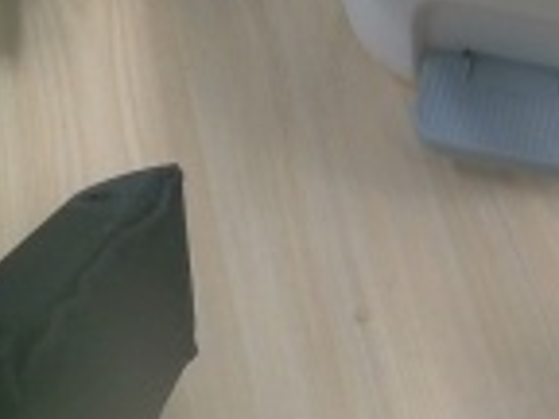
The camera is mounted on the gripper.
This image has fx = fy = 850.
**Depth to the point at (x=557, y=44), please. (Unit: cm) Reply in plain English.**
Looks like 27.2 centimetres.

**By what amount is the point at (x=25, y=5) deeper than the point at (x=359, y=25), in cm? Reply in plain English.**
It's 5.5 centimetres farther away.

**Distance between the point at (x=359, y=25) and the point at (x=397, y=36) please
(Unit: cm) Reply in plain English.**
It's about 3.0 centimetres.

**how far away is the point at (x=397, y=36) from the camera in this shot
(Unit: cm) Reply in plain English.**
Roughly 30.3 centimetres.

**What's the range from the camera to the point at (x=355, y=223), in cm? Reply in plain English.**
The camera is 31.4 centimetres from the point at (x=355, y=223).

**Estimate how far from the lens the point at (x=157, y=71) is. (Unit: cm) Reply in plain English.**
I'd estimate 35.8 centimetres.

**depth from camera for the point at (x=44, y=79)
(Unit: cm) Reply in plain English.**
It's 36.6 centimetres away.

